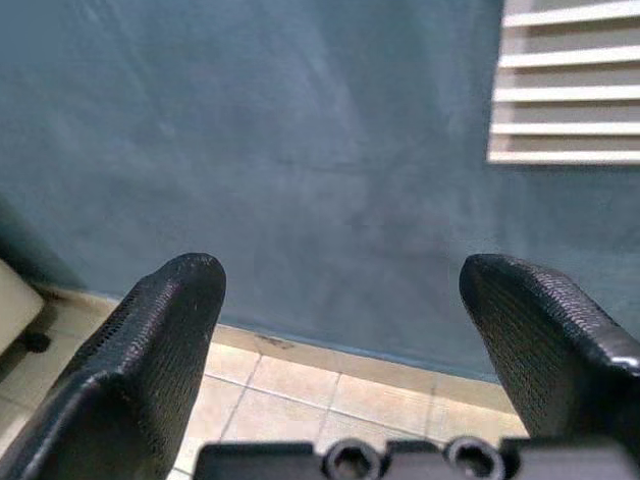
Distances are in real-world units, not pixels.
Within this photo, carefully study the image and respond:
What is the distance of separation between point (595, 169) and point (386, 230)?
0.722 feet

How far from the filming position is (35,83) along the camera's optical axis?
535 millimetres

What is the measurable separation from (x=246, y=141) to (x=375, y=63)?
18.4cm

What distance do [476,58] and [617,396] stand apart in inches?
12.64

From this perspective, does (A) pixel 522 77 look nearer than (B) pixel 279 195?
Yes

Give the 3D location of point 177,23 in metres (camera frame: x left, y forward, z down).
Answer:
(0.138, 0.397, -0.209)

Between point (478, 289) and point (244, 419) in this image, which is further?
point (244, 419)

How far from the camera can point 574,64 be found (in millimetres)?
277

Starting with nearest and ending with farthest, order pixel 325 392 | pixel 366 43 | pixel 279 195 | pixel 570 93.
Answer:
pixel 570 93, pixel 366 43, pixel 279 195, pixel 325 392

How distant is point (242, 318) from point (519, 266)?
31.19 inches

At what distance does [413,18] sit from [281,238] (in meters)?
0.343

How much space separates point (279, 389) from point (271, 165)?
541 mm

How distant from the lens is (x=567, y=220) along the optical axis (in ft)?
1.308

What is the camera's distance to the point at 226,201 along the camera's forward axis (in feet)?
1.865

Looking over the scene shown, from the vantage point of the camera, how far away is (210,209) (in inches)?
23.45

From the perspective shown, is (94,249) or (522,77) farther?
(94,249)

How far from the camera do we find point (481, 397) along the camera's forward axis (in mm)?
718

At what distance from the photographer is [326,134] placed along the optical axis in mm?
428

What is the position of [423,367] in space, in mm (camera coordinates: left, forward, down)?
(-180, 720, 222)

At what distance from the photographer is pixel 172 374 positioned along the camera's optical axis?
7.2 cm

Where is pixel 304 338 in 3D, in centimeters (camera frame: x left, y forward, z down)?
(3.1, 80.5, 19.3)

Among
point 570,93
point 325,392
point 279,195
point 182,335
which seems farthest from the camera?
point 325,392

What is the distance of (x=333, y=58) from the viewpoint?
366mm
